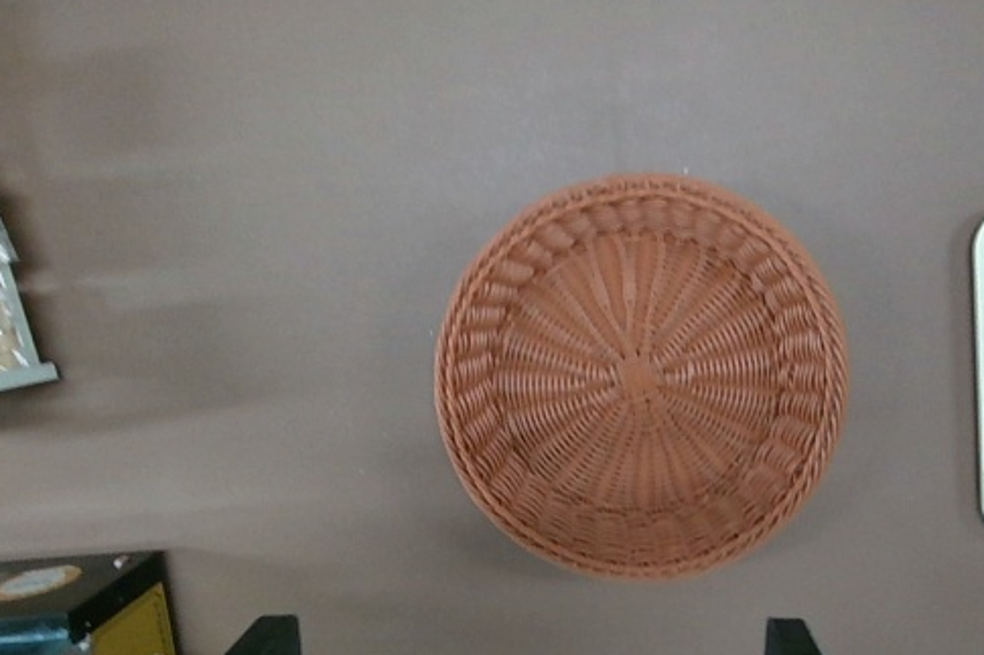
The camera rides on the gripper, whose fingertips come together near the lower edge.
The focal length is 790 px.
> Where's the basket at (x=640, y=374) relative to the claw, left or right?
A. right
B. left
A.
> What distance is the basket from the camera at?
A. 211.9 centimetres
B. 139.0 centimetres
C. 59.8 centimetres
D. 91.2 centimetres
C.
